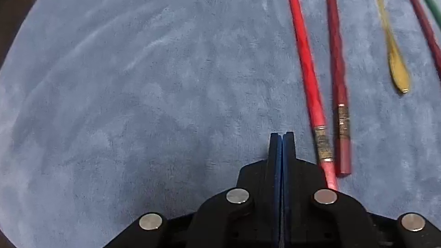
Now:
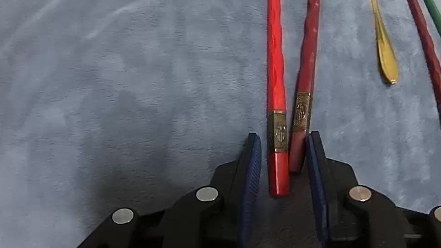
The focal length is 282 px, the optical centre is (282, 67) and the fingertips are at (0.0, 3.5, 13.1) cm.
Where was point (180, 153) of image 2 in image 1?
[217, 165]
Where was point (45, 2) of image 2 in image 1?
[81, 37]
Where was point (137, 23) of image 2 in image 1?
[171, 54]
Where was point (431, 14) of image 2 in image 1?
[438, 24]
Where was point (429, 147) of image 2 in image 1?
out of view
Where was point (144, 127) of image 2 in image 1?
[184, 144]
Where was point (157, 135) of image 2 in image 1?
[196, 151]
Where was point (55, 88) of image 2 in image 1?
[98, 114]
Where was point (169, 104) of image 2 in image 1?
[205, 123]
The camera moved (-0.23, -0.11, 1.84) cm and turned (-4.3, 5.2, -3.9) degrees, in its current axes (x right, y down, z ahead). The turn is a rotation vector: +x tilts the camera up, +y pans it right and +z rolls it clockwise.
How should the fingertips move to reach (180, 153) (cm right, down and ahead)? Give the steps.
Match in image 1: (217, 165)
Lens distortion: large, but it mostly cancels out here
Corrected for the turn = (217, 165) rotated by (4.3, -5.2, 3.9) degrees = (185, 139)
Disparity in y = 139 - 153 = -14 px
Pixels from centre = 139 - 67 = 72 px
Depth = (focal length * move down - pixels from centre * move ahead) / disparity = (282 * (-0.11) - 72 * 1.84) / (-14) = (-31.02 - 132.48) / (-14) = -163.5 / (-14) = 11.7 cm
Right of the camera ~ -4.5 cm
Down from the camera ~ 3.8 cm
From the fingertips = (right, down, depth) - fingertips = (-4.5, 3.8, 11.7) - (0.0, 3.5, 13.1) = (-4.5, 0.3, -1.4) cm
Between the fingers? maybe
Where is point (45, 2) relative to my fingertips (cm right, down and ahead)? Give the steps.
Match in image 1: (81, 37)
Lens distortion: too large to triangulate
Depth ~ 13.2 cm
Right of the camera ~ -15.5 cm
Down from the camera ~ -4.3 cm
From the fingertips = (right, down, depth) - fingertips = (-15.5, -4.3, 13.2) - (0.0, 3.5, 13.1) = (-15.5, -7.8, 0.1) cm
Between the fingers? no
